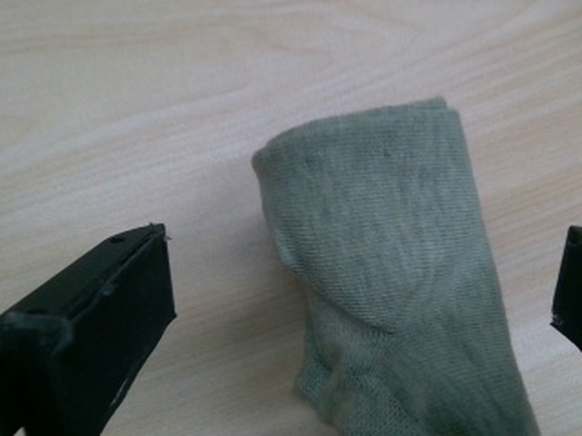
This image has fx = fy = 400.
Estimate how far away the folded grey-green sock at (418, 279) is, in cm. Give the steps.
Actual span ≈ 4.6 cm
Endpoints: (308, 307), (494, 261)
Span in pixels = √((494 - 308)² + (307 - 261)²) = 192 px
Distance = focal length · actual span / span in pixels = 400 · 4.6 / 192 = 9.6 cm
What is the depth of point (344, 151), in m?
0.091
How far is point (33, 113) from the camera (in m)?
0.133
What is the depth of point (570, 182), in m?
0.148
